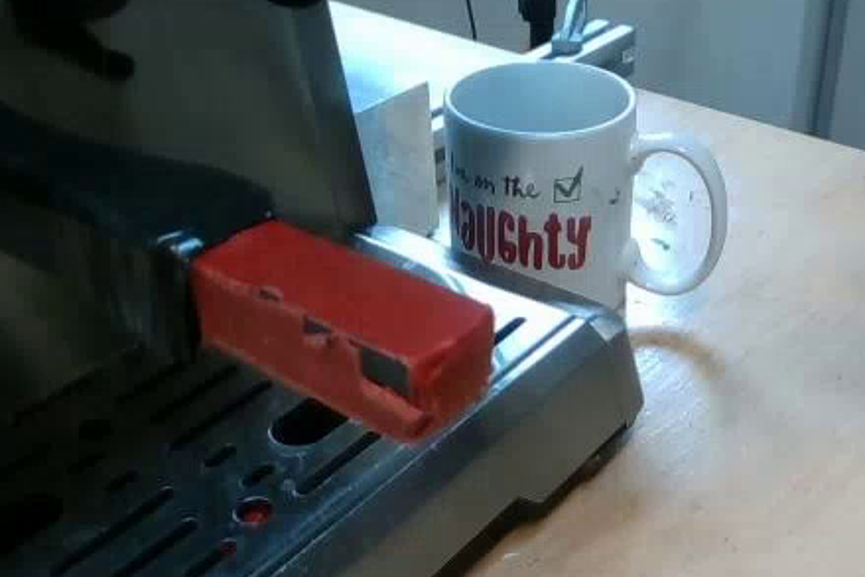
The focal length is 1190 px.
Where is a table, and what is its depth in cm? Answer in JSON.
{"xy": [810, 485], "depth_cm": 44.6}
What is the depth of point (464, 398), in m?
0.181
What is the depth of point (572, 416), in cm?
42.0
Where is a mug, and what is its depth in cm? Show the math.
Location: (538, 188)
Edges: (450, 185), (724, 185)
Apparent span = 724 - 450 = 274 px
Actual span ≈ 11.5 cm
Distance = focal length · actual span / apparent span = 1190 · 11.5 / 274 = 49.9 cm
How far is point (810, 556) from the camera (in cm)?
41.5
